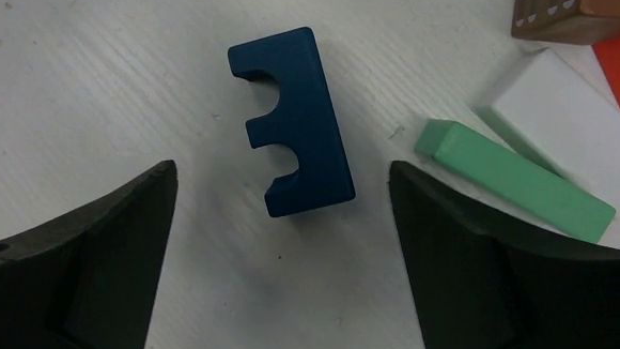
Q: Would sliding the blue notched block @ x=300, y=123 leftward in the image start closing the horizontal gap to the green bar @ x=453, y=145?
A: No.
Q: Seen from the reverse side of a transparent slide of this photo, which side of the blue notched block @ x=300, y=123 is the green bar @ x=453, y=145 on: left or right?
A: Left.
